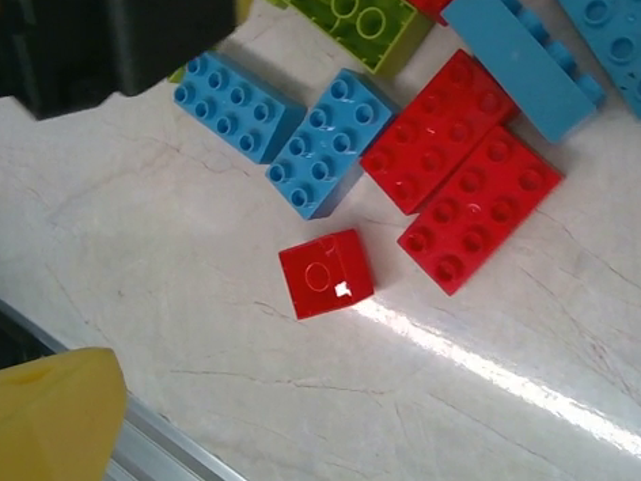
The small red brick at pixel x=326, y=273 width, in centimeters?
It's about 3.8 cm across.
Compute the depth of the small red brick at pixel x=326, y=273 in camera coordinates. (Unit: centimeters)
Approximately 23.2 cm.
